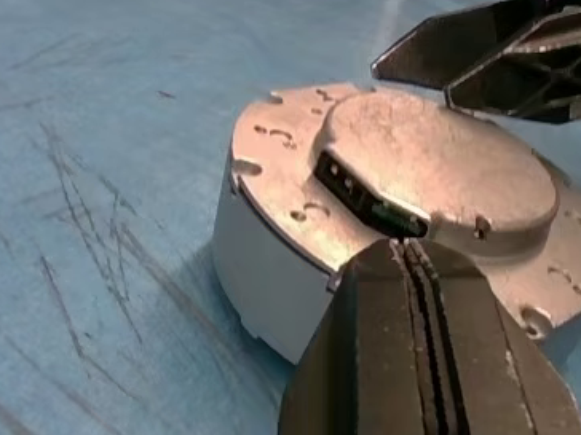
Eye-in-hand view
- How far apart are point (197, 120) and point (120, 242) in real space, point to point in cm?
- The vector from point (197, 120) to point (120, 242) has a length of 6.9 cm.
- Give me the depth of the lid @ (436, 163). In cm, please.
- The lid @ (436, 163) sits 12.8 cm from the camera.
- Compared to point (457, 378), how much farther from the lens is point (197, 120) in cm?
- The extra depth of point (197, 120) over point (457, 378) is 14.4 cm.
